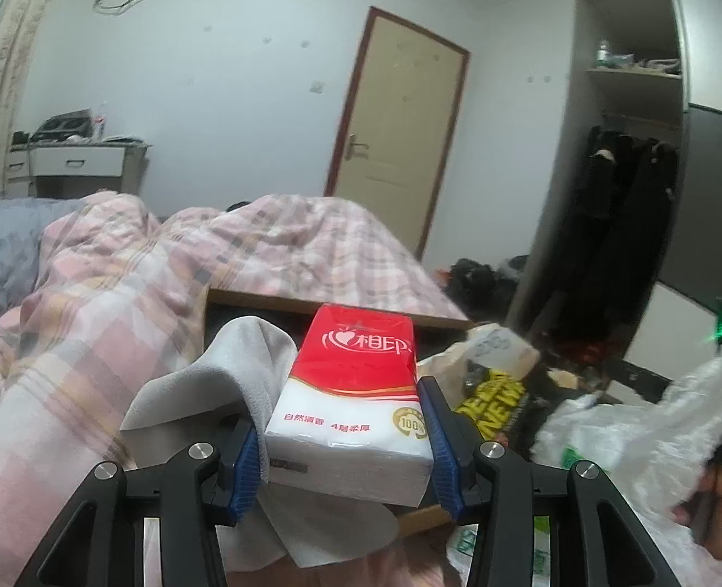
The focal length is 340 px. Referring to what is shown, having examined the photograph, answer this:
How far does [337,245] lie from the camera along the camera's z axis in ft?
2.082

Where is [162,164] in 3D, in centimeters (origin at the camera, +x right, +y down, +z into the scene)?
(-115.6, -76.0, 163.8)

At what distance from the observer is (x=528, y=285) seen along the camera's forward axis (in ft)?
3.823

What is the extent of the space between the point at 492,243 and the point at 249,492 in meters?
2.101

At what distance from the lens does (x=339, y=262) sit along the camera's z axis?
1.904 ft

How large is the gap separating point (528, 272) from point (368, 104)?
1.528 metres

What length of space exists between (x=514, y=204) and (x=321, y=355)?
1.990 metres

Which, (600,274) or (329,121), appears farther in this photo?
(329,121)

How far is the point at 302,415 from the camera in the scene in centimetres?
9.8

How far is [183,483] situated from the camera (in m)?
0.061

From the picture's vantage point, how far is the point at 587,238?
1012 millimetres

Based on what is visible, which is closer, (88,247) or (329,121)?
(88,247)

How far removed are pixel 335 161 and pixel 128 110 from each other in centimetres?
136.7

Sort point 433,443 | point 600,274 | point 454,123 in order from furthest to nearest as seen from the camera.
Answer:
point 454,123, point 600,274, point 433,443

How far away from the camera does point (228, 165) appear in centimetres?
181.3

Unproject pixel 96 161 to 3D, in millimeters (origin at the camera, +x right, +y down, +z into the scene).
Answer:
(-1262, -643, 1168)

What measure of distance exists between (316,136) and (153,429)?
2146 mm

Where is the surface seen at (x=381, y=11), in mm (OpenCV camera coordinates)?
(165, -1907, 1712)

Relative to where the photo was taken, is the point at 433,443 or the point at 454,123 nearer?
the point at 433,443

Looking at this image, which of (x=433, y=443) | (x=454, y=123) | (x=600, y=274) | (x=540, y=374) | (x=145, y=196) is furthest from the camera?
(x=454, y=123)

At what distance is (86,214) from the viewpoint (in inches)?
15.13

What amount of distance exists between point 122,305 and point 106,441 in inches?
3.42

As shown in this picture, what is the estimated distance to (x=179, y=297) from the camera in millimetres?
236
